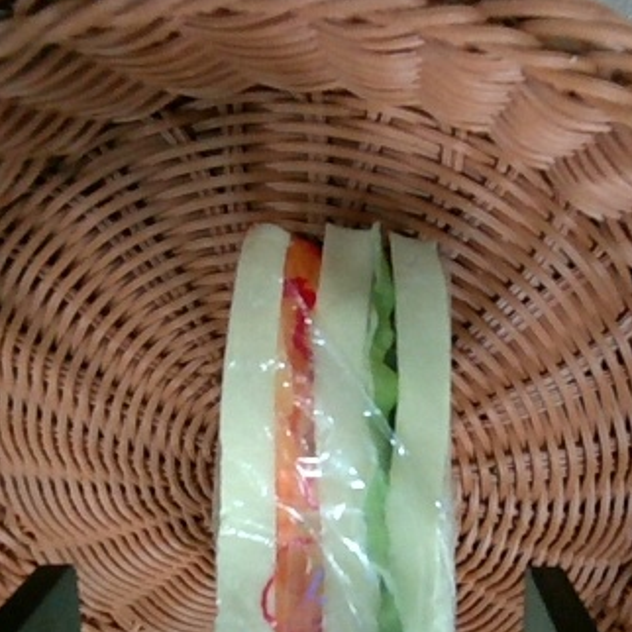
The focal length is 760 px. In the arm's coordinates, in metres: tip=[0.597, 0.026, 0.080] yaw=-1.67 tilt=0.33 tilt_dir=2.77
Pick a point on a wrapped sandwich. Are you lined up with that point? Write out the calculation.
Wrapped sandwich: pixel (334, 521)
Where the gripper would land: (308, 577)
Offset right in the picture ≈ 0.006 m
Offset up in the picture ≈ 0.014 m
Picture right, in the arm's axes = (cos(yaw), sin(yaw)) = (cos(-1.67), sin(-1.67)) = (-0.099, -0.995)
Picture up, in the arm's axes = (-sin(yaw), cos(yaw)) = (0.995, -0.099)
Move = offset right × picture right + offset up × picture up = 0.006 × (-0.099, -0.995) + 0.014 × (0.995, -0.099) = (0.013, -0.007) m
Goal = tip + move = (0.597, 0.026) + (0.013, -0.007) = (0.610, 0.019) m
Distance to move = √(0.013² + (-0.007)²) = 0.015 m
Lined up (within 0.02 m)? 0.015 < 0.02, so yes
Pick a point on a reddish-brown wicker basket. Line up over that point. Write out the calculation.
Reddish-brown wicker basket: pixel (28, 244)
Where the gripper would land: (308, 577)
Offset right in the picture ≈ -0.084 m
Offset up in the picture ≈ 0.049 m
Picture right, in the arm's axes = (cos(yaw), sin(yaw)) = (cos(-1.67), sin(-1.67)) = (-0.099, -0.995)
Picture up, in the arm's axes = (-sin(yaw), cos(yaw)) = (0.995, -0.099)
Move = offset right × picture right + offset up × picture up = -0.084 × (-0.099, -0.995) + 0.049 × (0.995, -0.099) = (0.057, 0.079) m
Goal = tip + move = (0.597, 0.026) + (0.057, 0.079) = (0.654, 0.105) m
Distance to move = √(0.057² + 0.079²) = 0.097 m
Lined up before moving (within 0.02 m)? 0.097 ≥ 0.02, so no
